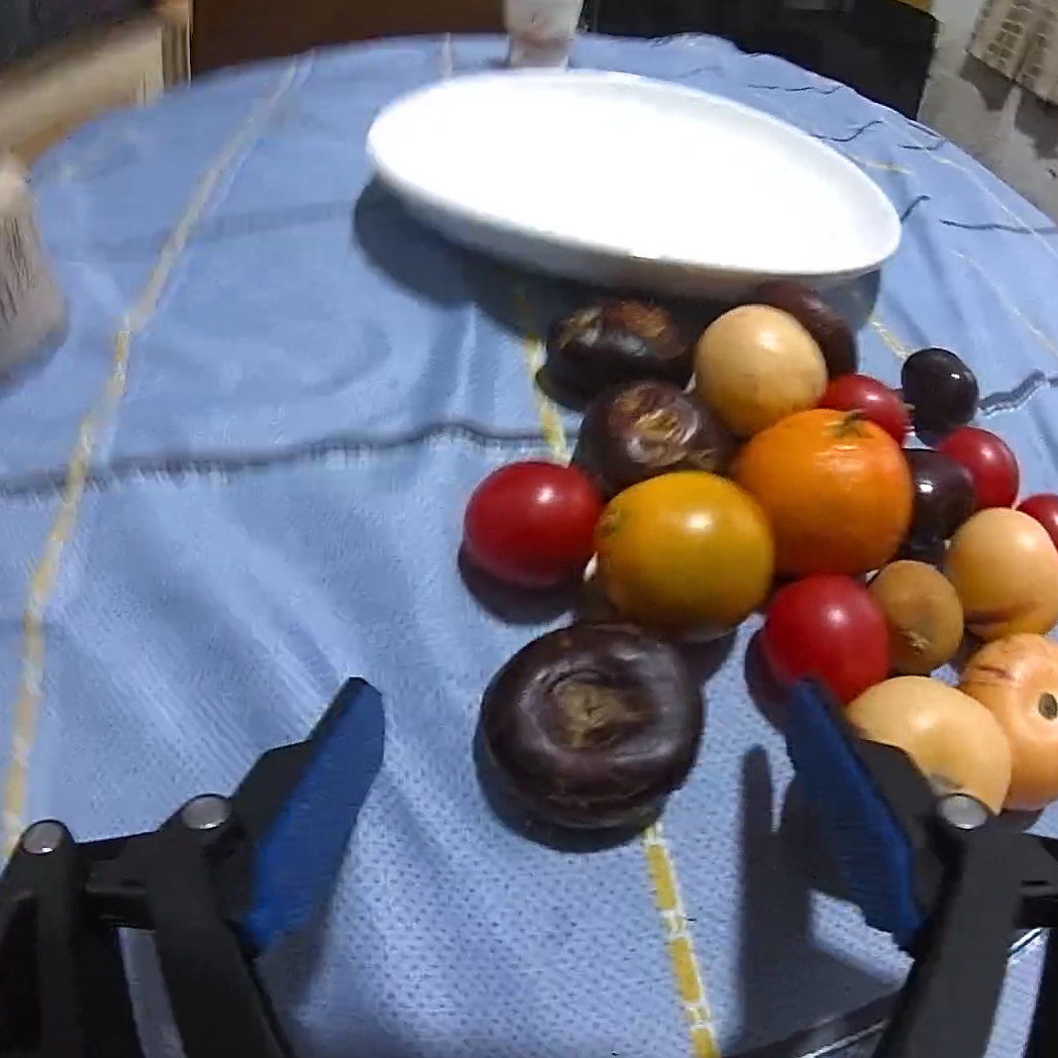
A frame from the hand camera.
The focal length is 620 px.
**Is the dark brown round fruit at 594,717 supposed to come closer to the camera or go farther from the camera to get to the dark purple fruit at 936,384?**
farther

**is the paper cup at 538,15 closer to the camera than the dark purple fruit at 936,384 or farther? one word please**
farther

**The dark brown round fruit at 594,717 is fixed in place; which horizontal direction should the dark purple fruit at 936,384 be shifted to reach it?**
left

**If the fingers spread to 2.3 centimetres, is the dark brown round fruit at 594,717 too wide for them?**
Yes

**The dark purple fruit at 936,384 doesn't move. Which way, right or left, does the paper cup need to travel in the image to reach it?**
right

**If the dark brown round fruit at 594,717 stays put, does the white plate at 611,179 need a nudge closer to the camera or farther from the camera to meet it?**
closer

